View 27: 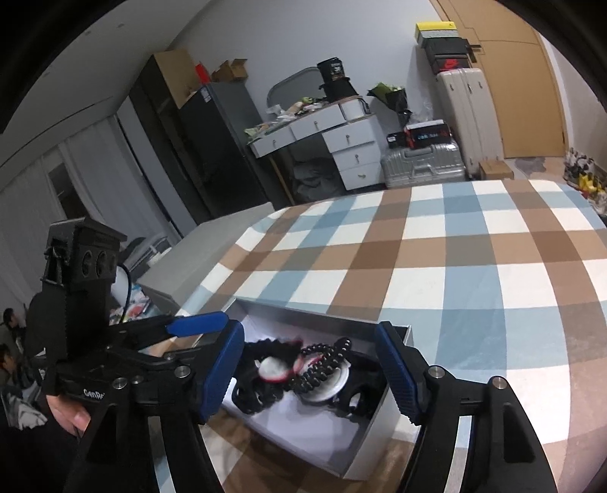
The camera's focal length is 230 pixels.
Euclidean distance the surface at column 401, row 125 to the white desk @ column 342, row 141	0.52 m
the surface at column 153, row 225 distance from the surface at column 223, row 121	2.05 m
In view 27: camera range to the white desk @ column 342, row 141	1.40 m
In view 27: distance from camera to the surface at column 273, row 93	1.65 m
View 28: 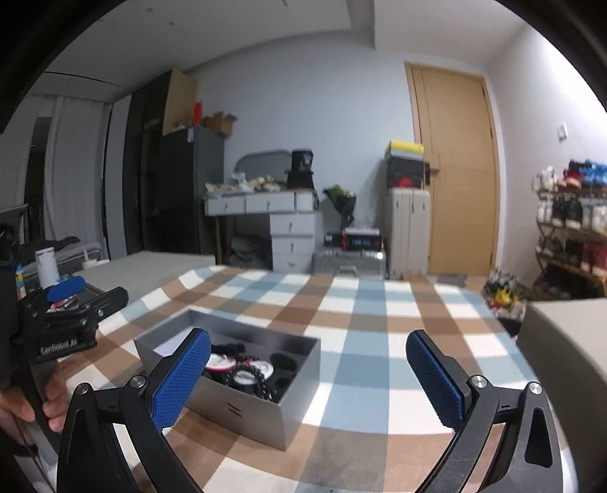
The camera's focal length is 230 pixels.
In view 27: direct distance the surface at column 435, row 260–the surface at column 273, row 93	2.11 m
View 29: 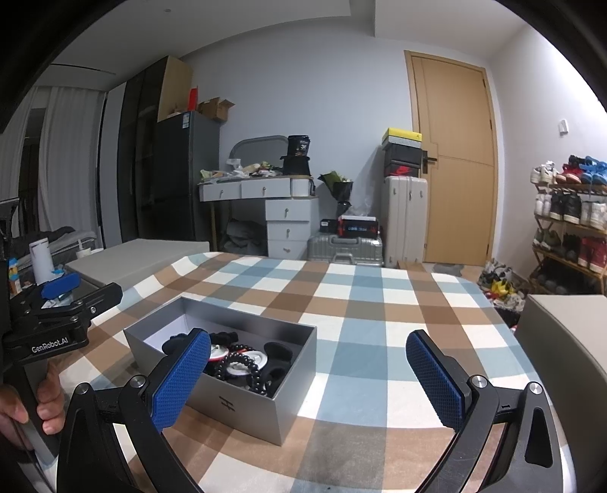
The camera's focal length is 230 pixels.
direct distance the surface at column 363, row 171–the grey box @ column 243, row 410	2.05 m
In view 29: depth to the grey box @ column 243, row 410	0.14 m
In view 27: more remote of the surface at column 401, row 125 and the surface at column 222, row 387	the surface at column 401, row 125
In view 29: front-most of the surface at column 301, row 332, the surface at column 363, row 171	the surface at column 301, row 332
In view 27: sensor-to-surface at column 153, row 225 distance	2.78 m
